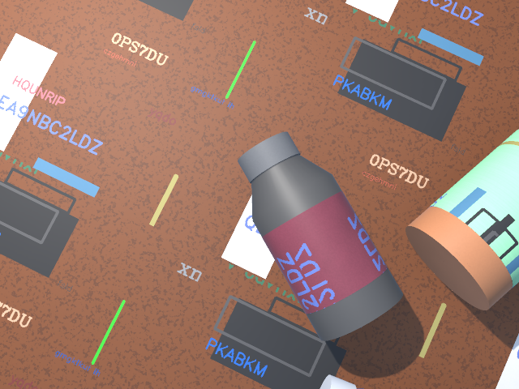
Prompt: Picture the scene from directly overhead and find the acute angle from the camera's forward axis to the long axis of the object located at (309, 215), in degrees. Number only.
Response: 31

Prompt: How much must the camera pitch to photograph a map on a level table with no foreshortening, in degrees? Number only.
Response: 7

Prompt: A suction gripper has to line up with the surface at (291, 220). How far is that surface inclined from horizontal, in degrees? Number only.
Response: 20

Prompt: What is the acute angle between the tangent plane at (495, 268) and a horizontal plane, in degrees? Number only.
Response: 19

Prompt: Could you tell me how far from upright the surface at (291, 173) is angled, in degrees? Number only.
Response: 60

